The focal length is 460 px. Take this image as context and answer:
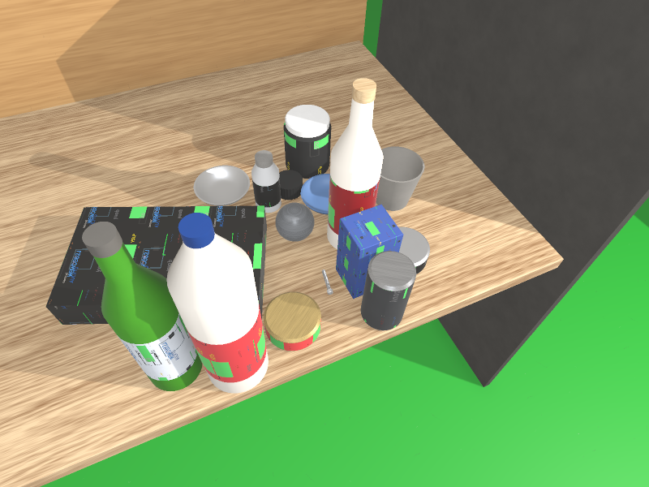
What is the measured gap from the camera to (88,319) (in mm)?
680

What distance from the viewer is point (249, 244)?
72.2cm

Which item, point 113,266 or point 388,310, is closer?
point 113,266

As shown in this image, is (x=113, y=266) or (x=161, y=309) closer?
(x=113, y=266)

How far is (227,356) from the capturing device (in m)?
0.54

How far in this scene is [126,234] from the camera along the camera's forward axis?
0.73m

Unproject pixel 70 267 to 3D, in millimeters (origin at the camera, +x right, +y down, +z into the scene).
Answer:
(-381, 36, 687)

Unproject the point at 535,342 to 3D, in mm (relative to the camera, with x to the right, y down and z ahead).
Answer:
(657, 308, 1427)

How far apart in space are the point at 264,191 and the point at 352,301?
0.24 meters

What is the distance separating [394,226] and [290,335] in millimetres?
215

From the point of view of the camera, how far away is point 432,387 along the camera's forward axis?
1.33 metres

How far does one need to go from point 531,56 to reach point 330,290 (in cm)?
54.4

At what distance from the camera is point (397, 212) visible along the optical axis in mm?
847

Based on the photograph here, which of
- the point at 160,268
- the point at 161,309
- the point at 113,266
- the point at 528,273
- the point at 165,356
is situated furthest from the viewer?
the point at 528,273

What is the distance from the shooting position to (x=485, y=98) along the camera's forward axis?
0.94 meters

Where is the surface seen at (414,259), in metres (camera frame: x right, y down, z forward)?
(0.145, 0.026, 0.739)

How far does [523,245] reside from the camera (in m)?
0.81

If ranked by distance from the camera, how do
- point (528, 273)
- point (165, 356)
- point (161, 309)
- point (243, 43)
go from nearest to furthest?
point (161, 309) → point (165, 356) → point (528, 273) → point (243, 43)

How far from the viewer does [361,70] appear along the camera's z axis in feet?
3.71

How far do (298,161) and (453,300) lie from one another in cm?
37.5

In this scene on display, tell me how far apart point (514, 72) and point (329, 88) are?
1.356 ft

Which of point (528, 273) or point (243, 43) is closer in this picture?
point (528, 273)

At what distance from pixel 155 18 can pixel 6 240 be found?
538 millimetres
